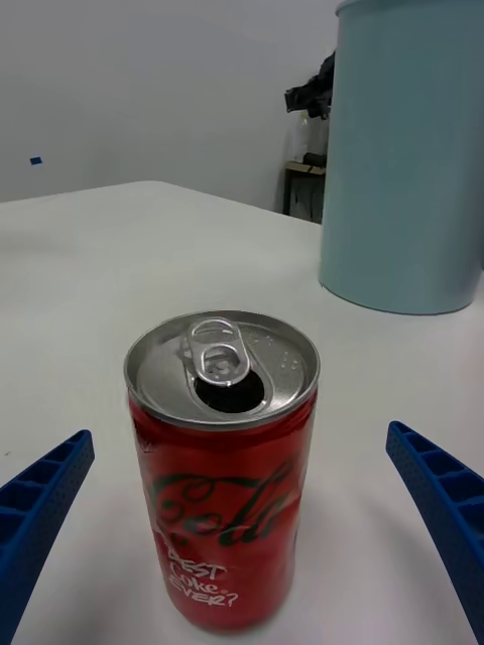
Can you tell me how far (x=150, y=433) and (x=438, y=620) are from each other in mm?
131

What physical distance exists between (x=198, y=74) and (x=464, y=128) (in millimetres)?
1376

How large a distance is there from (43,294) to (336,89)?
0.310 m

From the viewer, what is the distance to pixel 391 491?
18.7 centimetres

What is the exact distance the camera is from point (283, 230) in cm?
54.5

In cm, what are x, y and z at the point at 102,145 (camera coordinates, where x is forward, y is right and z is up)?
(125.1, -43.2, 57.4)

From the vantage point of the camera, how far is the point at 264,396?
0.318ft

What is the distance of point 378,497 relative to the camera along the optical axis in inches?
7.24

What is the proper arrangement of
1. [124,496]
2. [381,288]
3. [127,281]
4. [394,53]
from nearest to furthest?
[124,496] < [394,53] < [381,288] < [127,281]

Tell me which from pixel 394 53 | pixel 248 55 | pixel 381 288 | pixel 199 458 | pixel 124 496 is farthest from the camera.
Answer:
pixel 248 55

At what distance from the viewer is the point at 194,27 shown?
1.307m

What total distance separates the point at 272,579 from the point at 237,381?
2.80 inches

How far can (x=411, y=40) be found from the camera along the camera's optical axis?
24.6 centimetres

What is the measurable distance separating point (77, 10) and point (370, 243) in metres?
1.229

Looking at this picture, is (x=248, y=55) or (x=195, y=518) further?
(x=248, y=55)

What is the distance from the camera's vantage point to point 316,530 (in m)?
0.170

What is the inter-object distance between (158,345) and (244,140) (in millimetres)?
1688

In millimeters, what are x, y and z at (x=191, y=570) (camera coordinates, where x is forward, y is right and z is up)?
(118, -14, -74)

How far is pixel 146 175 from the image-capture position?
54.84 inches

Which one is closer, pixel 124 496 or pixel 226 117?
pixel 124 496

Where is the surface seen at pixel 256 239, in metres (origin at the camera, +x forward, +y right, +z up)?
(0.510, 0.024, 0.111)

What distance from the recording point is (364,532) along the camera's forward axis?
0.169 m

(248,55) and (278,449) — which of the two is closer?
(278,449)
